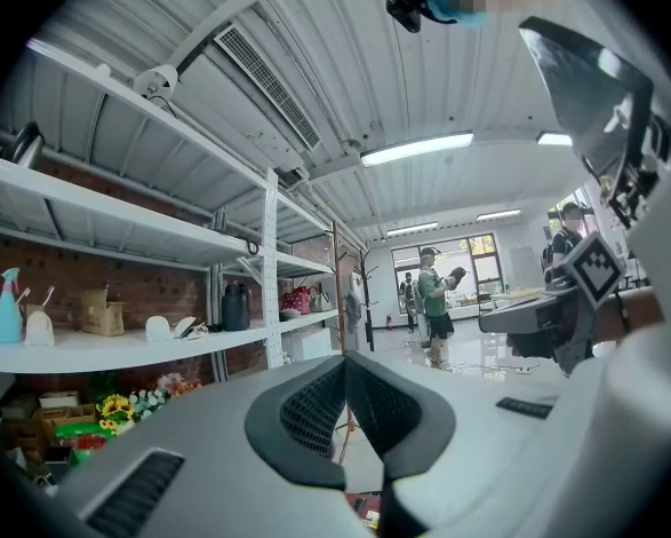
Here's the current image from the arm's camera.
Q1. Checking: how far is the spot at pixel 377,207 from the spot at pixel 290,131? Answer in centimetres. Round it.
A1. Straight line: 228 centimetres.

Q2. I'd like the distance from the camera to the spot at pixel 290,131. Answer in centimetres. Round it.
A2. Depth: 131 centimetres.

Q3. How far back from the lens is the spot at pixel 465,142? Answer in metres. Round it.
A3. The depth is 1.24 metres.

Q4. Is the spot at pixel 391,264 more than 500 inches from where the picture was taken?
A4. No

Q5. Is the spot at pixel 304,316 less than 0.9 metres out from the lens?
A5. No

